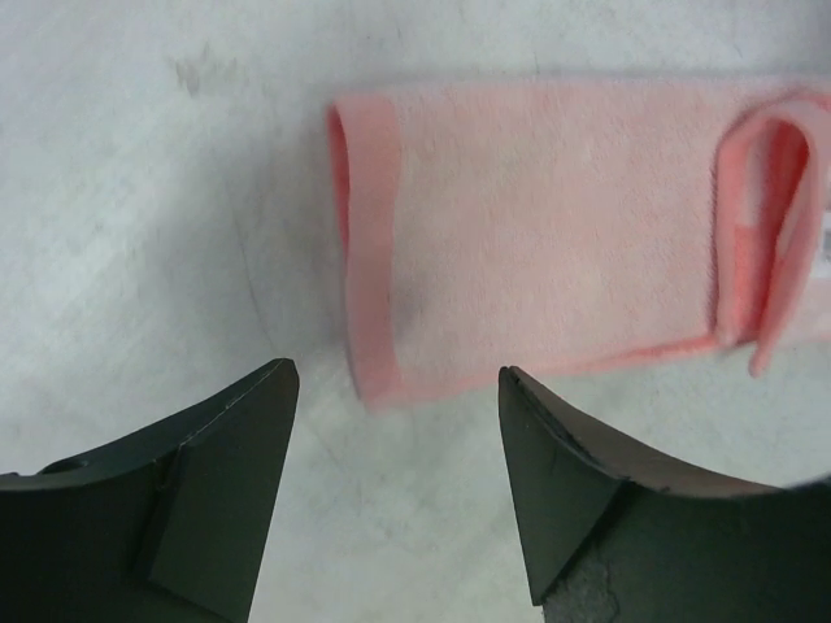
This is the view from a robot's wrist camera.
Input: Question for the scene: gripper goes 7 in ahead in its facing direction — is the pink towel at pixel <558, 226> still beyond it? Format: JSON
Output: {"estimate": false}
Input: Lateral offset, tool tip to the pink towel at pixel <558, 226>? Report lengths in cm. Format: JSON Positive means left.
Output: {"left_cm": -6.3}
